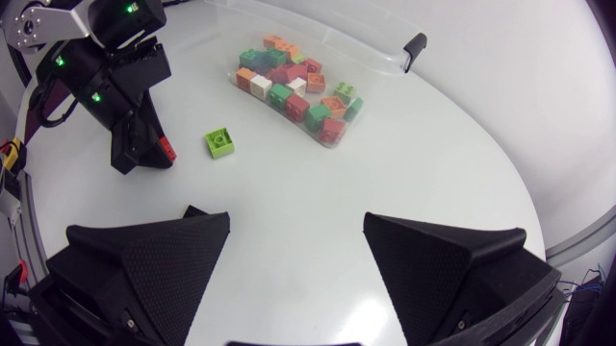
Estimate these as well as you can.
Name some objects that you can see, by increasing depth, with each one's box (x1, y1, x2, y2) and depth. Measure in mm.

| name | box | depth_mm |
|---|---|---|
| clear plastic container | [206, 0, 425, 148] | 216 |
| lime green toy brick | [334, 82, 355, 106] | 224 |
| orange toy brick | [275, 40, 299, 61] | 226 |
| lime green toy brick | [344, 97, 364, 122] | 234 |
| orange toy brick | [264, 35, 284, 48] | 236 |
| orange toy brick | [306, 73, 326, 93] | 242 |
| orange toy brick | [321, 96, 346, 118] | 251 |
| lime green toy brick | [266, 49, 288, 68] | 254 |
| white toy brick | [286, 77, 307, 97] | 265 |
| lime green toy brick | [205, 128, 235, 159] | 275 |
| lime green toy brick | [304, 105, 330, 133] | 289 |
| lime green toy brick | [269, 84, 294, 111] | 310 |
| white toy brick | [250, 75, 272, 101] | 324 |
| orange toy brick | [236, 67, 257, 92] | 332 |

